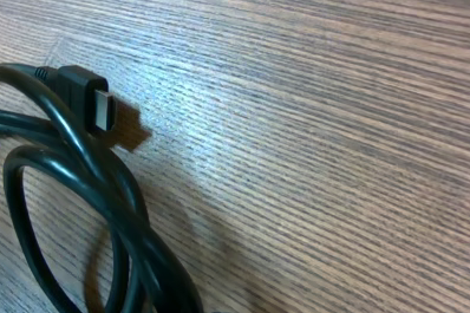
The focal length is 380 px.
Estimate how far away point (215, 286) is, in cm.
12.6
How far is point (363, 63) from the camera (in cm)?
12.5
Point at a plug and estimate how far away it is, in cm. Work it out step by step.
Location: (76, 84)
Edge pixels: (60, 67), (113, 123)
Span in the image = √((113 − 60)² + (123 − 67)²) = 77 px
Physical span ≈ 3.1 cm
Distance from the camera = focal length × physical span ÷ span in the image = 380 × 3.1 ÷ 77 = 15.3 cm
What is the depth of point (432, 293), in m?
0.10
